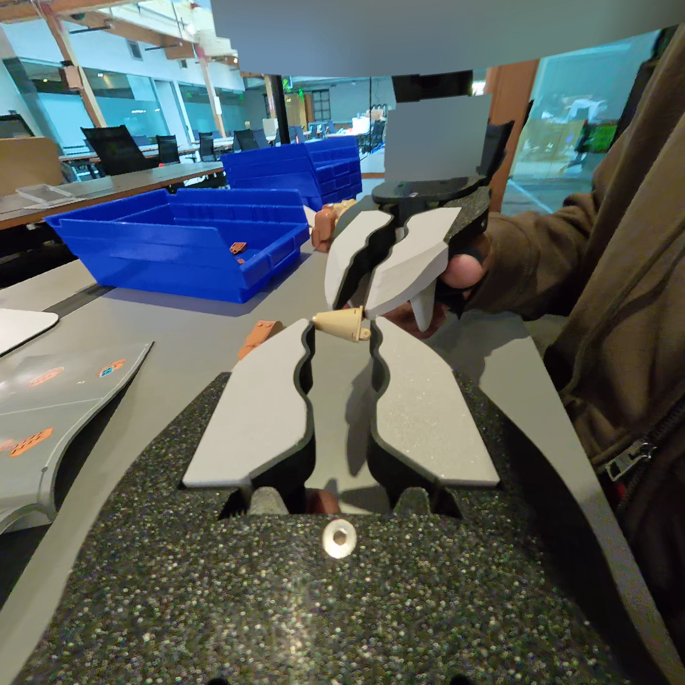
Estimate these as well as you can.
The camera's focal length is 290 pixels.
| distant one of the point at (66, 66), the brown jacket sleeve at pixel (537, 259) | The point at (66, 66). |
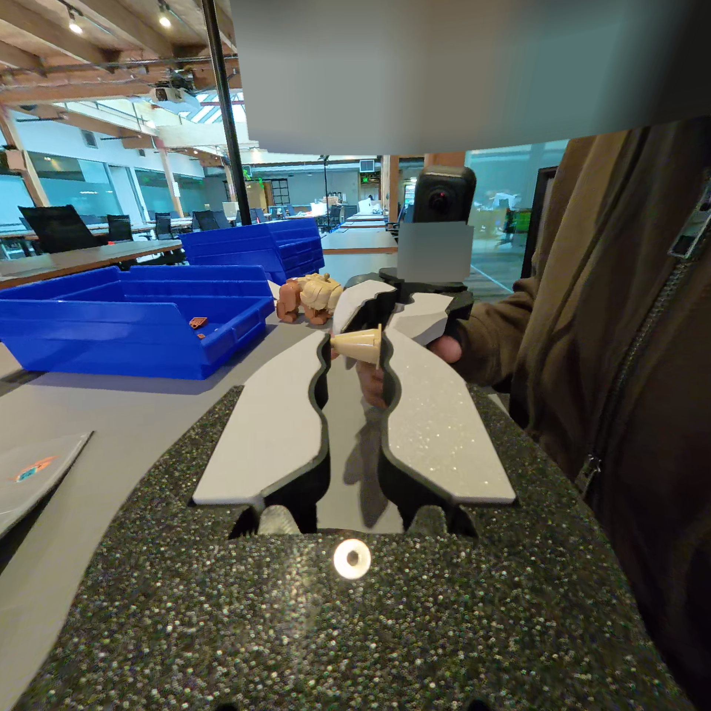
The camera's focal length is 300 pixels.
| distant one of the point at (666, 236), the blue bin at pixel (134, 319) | The blue bin at pixel (134, 319). |
